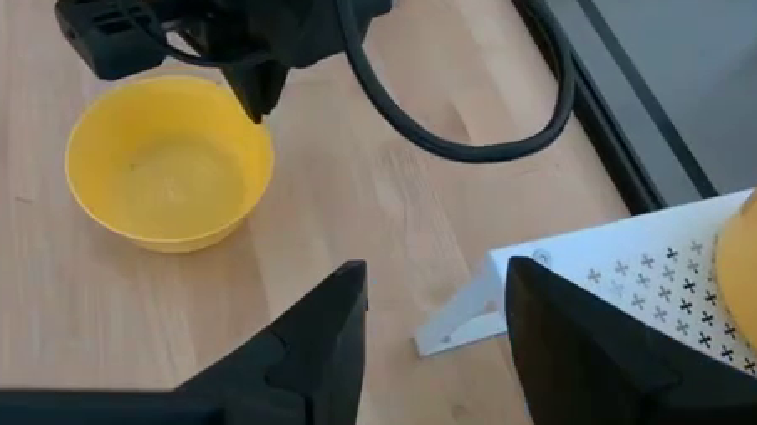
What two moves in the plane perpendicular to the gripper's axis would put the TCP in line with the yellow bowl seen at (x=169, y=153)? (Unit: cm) The gripper should go 16 cm to the left and 5 cm down.
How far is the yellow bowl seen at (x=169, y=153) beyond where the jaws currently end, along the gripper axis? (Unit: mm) Something like 262 mm.
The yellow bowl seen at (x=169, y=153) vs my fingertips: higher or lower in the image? In the image, the yellow bowl seen at (x=169, y=153) appears higher than the fingertips.
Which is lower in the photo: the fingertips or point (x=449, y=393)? In the photo, point (x=449, y=393) appears lower than the fingertips.
